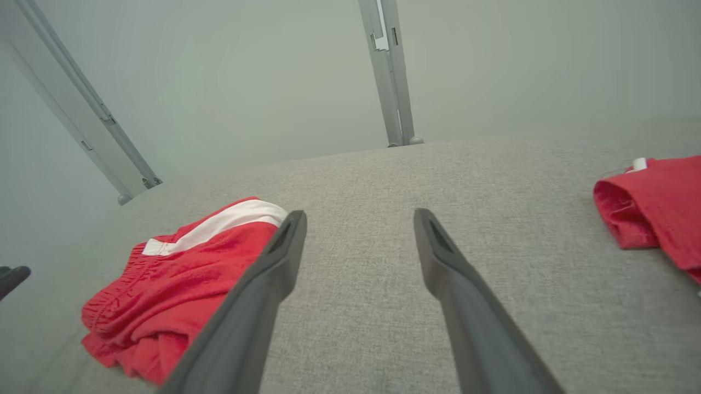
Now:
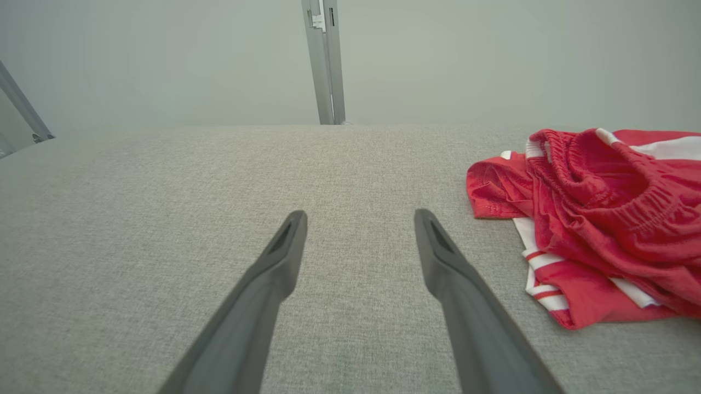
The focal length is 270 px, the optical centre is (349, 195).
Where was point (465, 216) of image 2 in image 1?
[607, 246]
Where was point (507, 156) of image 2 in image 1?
[642, 165]
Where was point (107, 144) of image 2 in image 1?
[206, 186]
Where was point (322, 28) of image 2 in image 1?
[385, 48]
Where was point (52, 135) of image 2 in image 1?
[159, 180]
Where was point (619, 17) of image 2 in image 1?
out of view
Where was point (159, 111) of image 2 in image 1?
[240, 148]
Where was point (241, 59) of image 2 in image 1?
[310, 91]
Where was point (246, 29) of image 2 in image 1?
[312, 63]
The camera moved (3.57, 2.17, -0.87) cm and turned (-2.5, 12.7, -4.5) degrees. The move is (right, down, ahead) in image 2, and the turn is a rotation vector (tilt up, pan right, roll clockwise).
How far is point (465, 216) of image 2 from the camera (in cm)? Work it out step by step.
Match in image 1: (607, 246)
Lens distortion: too large to triangulate
Depth ≈ 23.0 cm
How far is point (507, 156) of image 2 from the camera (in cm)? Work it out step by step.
Match in image 1: (642, 165)
Lens distortion: too large to triangulate
Depth ≈ 26.0 cm
